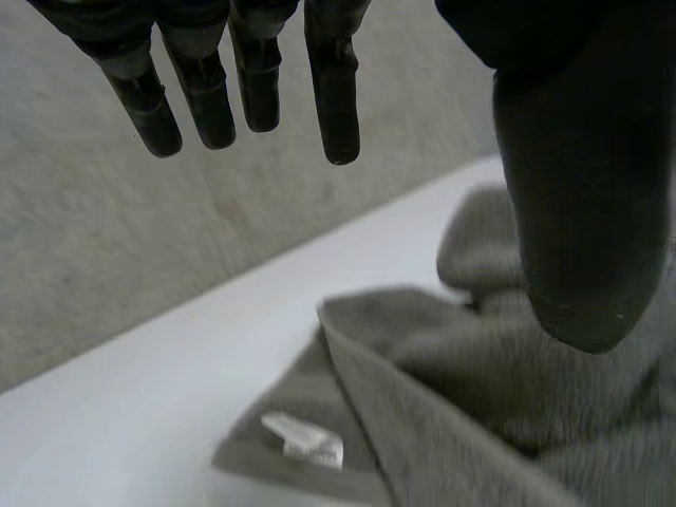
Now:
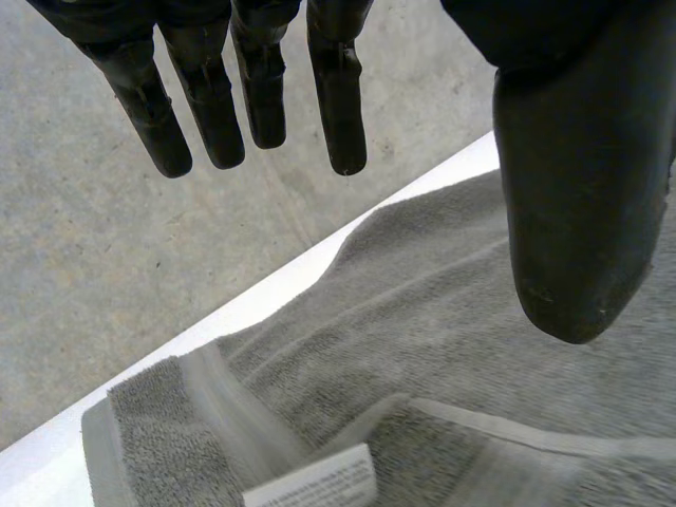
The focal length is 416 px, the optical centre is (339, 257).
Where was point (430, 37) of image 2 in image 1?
[385, 89]
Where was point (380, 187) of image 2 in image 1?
[314, 226]
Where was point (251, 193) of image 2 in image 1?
[181, 218]
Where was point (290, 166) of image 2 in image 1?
[228, 196]
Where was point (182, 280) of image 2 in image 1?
[91, 299]
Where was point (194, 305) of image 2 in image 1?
[101, 326]
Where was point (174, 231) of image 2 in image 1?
[90, 248]
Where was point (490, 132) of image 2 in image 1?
[425, 188]
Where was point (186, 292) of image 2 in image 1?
[94, 312]
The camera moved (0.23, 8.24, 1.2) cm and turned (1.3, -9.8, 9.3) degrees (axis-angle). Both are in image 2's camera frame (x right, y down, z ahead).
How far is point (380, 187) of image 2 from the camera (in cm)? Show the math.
Match in image 1: (314, 226)
Lens distortion: small
Corrected for the turn = (314, 226) rotated by (-1.3, 9.8, -9.3) degrees = (381, 234)
Parallax in y = 234 - 187 = 47 px
Pixels from centre = 234 - 257 = -23 px
Depth = (focal length × move down - pixels from centre × move ahead) / parallax = (416 × 8.24 - (-23) × 1.2) / 47 = (3427.84 - (-27.6)) / 47 = 3455.44 / 47 = 73.5 cm
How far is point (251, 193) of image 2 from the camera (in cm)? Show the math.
Match in image 1: (181, 218)
Lens distortion: small
Corrected for the turn = (181, 218) rotated by (-1.3, 9.8, -9.3) degrees = (255, 248)
Parallax in y = 248 - 193 = 55 px
Pixels from centre = 248 - 257 = -9 px
Depth = (focal length × move down - pixels from centre × move ahead) / parallax = (416 × 8.24 - (-9) × 1.2) / 55 = (3427.84 - (-10.8)) / 55 = 3438.64 / 55 = 62.5 cm
